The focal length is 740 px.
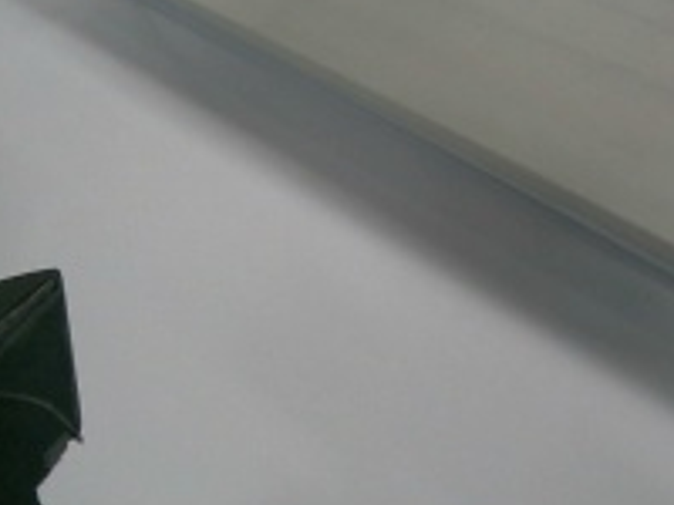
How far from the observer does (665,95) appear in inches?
10.75

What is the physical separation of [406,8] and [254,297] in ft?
0.494

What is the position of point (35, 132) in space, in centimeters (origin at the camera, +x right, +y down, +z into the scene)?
(-13.1, -5.2, 32.4)

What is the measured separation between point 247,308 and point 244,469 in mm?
57

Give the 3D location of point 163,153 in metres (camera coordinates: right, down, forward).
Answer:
(-0.072, -0.041, 0.307)

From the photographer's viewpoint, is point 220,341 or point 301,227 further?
point 301,227

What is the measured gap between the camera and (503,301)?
9.66 inches

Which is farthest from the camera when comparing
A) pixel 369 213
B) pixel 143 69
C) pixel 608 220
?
pixel 143 69

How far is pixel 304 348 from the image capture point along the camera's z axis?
24.4 centimetres

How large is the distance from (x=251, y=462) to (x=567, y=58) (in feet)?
0.647

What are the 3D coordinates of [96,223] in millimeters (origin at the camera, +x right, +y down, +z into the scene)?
(-94, -11, 289)

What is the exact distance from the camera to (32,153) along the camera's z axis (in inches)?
12.46

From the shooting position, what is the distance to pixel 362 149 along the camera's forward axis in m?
0.293

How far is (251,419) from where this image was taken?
0.759 feet

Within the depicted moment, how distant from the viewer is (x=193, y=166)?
300 millimetres

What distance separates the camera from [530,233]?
0.852 feet

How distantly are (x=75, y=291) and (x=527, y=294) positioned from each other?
0.532ft

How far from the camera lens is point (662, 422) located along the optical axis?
0.215 m

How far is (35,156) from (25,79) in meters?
0.053

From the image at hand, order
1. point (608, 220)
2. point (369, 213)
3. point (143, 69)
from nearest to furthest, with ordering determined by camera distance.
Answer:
point (608, 220), point (369, 213), point (143, 69)

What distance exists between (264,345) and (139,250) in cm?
6.7

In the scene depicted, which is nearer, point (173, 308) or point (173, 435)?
point (173, 435)

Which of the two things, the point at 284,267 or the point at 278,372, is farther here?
the point at 284,267
